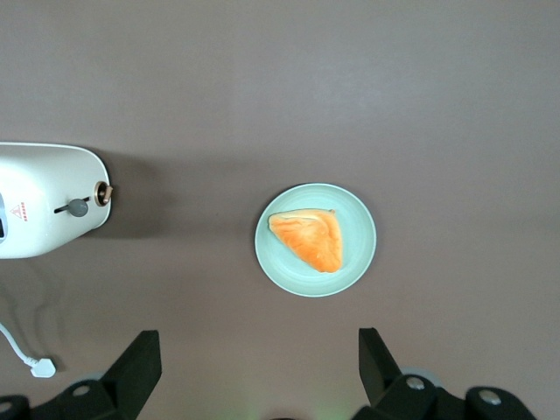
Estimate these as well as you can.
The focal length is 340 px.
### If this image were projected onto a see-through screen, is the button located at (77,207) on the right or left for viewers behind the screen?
right

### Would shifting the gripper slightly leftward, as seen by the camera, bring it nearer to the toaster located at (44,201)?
yes

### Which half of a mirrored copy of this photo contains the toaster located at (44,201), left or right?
right

